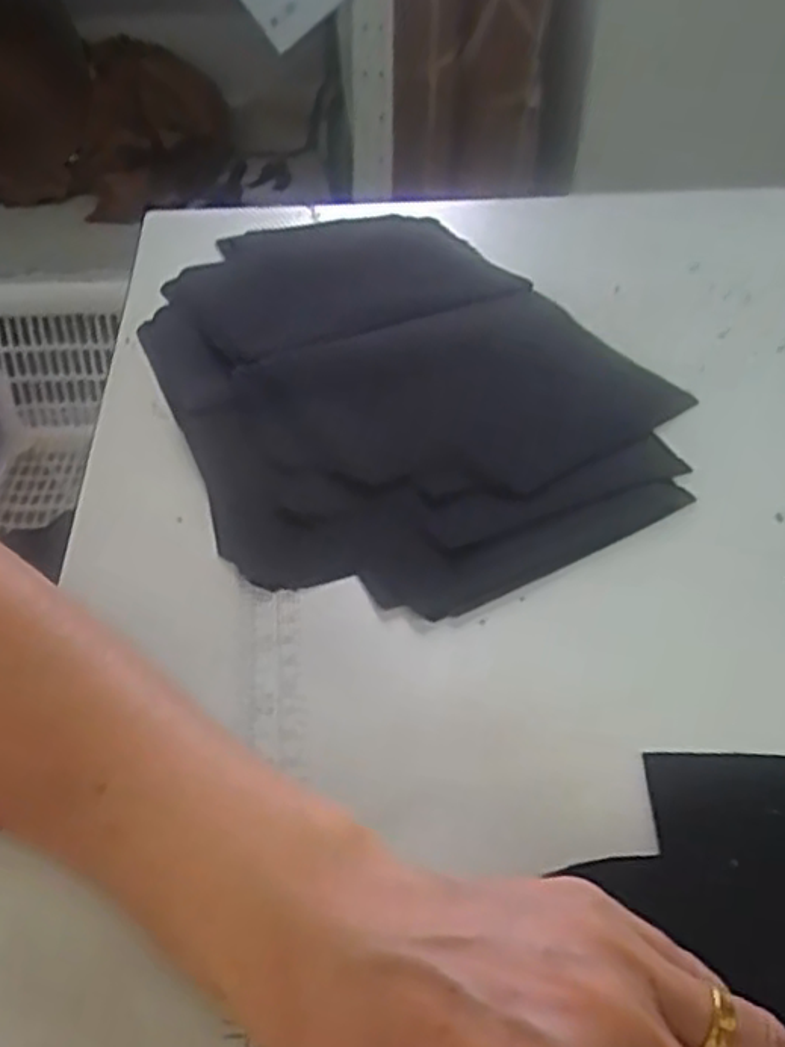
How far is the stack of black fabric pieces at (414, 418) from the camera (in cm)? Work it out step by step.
Edge pixels: (166, 404), (694, 404)
True span ≈ 26.0 cm
Span in the image = 694 − 166 = 528 px
Focal length ≈ 890 px
Distance = focal length × true span / span in the image = 890 × 26.0 / 528 = 43.8 cm
